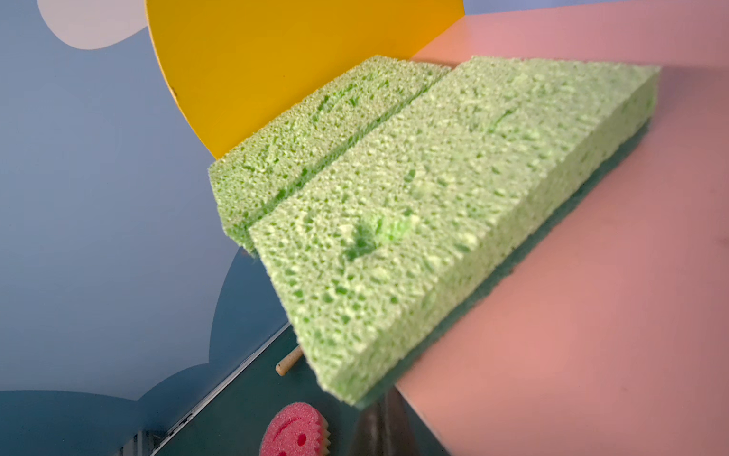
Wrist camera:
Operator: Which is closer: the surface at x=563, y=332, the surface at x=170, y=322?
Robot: surface at x=563, y=332
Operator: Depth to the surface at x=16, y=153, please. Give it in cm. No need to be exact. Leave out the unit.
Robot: 43
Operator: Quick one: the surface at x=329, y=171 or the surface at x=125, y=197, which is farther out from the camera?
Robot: surface at x=125, y=197
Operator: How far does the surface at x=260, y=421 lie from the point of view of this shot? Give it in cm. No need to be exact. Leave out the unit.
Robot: 56
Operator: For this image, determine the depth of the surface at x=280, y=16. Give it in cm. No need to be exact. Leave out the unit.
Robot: 17
